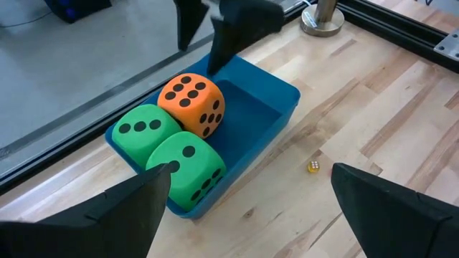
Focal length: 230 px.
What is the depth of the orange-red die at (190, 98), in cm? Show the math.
True size ~ 10.4 cm
Opposite edges: (170, 80), (219, 124)
Size in the image = sqrt((219 - 170)**2 + (124 - 80)**2) = 66 px
Depth = focal length * true size / size in the image = 230 * 10.4 / 66 = 36.2 cm
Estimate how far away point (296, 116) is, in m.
0.42
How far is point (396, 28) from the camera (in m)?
0.51
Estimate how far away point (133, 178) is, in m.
0.09
